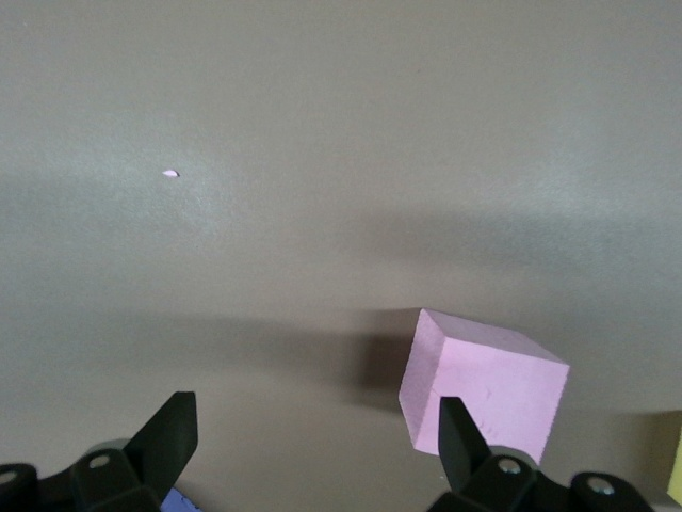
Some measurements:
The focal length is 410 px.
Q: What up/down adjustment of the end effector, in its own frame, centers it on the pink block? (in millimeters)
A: 2 millimeters up
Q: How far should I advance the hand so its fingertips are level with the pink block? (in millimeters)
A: about 35 millimeters
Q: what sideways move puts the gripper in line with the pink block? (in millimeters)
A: 89 millimeters right
